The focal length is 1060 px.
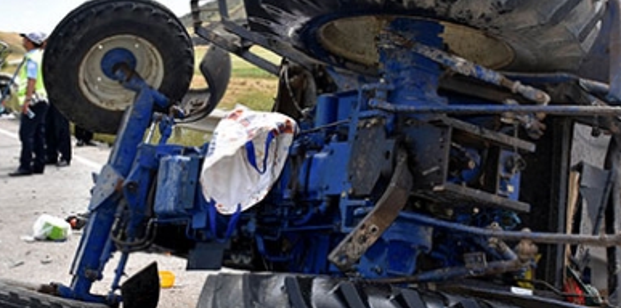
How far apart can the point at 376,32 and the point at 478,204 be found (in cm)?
81

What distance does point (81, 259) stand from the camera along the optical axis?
490cm

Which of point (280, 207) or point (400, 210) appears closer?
point (400, 210)

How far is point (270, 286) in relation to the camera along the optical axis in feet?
12.3

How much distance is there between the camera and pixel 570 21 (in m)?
3.31

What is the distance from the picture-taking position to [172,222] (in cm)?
462

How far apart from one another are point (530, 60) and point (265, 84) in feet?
67.0

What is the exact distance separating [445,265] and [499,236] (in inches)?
16.5

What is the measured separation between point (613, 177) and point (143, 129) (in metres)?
2.10

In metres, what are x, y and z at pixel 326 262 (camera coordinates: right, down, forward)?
(0.07, 0.45, 4.37)

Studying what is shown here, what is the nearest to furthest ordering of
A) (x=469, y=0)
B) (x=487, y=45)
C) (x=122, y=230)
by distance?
(x=469, y=0) → (x=487, y=45) → (x=122, y=230)

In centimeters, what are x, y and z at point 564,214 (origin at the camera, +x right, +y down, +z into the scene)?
(105, 25, 441)

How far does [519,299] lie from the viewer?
12.2ft

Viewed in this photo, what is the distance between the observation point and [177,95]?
514 centimetres

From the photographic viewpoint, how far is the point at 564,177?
14.5 ft

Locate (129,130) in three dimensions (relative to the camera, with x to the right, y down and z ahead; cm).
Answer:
(-84, -11, 489)

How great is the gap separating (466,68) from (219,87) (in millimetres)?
1830

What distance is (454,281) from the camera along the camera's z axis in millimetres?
3823

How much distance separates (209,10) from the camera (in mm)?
4816

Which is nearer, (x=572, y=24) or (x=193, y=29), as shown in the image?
(x=572, y=24)

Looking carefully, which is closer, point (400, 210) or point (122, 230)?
point (400, 210)

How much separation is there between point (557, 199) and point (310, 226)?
3.38 feet

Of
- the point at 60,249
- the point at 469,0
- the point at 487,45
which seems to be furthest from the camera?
the point at 60,249
